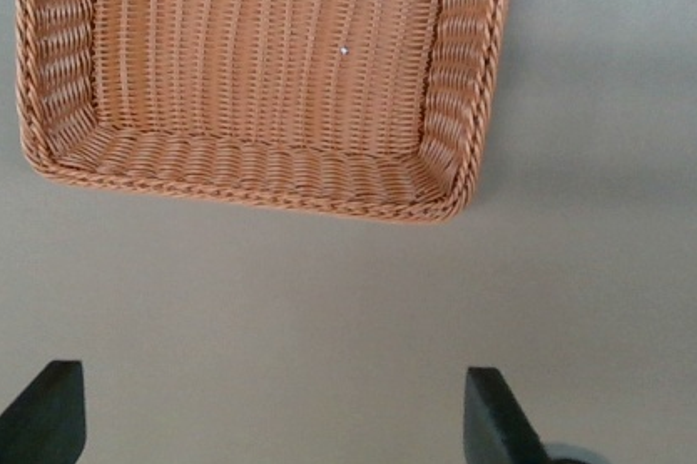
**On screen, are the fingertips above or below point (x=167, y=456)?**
above

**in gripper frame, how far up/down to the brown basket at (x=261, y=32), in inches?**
5.1 up

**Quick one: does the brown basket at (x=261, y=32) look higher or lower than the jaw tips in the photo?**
higher

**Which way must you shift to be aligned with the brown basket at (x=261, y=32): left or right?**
left

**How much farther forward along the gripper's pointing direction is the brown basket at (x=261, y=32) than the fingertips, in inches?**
14.5

